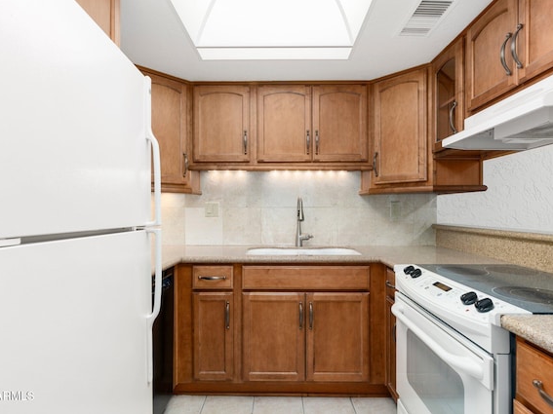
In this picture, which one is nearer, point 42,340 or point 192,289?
point 42,340

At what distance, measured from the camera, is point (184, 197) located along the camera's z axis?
9.46 ft

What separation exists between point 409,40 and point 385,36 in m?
0.16

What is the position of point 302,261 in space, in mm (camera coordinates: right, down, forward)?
(164, 339, 2246)

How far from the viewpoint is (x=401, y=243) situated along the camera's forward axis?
2847 mm

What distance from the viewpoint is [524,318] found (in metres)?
1.00

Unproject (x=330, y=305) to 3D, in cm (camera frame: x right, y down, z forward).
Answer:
(33, 61, 225)

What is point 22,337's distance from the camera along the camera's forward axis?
1.93ft

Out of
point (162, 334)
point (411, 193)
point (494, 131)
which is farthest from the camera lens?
point (411, 193)

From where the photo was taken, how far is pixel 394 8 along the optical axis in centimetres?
170

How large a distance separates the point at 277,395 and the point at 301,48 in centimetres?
217

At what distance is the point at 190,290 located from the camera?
2259 mm

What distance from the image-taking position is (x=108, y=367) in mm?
914

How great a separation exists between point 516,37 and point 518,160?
66 cm

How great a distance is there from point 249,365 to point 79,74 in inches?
77.9

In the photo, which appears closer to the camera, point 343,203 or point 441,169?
point 441,169

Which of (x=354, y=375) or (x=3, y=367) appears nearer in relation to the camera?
(x=3, y=367)

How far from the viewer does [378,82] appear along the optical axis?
2.57 m

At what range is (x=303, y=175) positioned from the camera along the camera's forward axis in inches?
113

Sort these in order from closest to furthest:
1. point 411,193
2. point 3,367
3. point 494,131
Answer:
point 3,367
point 494,131
point 411,193

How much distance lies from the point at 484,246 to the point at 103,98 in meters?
2.17

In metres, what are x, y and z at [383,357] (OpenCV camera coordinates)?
(0.66, 0.92, 2.22)

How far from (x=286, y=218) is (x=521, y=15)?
6.19 feet
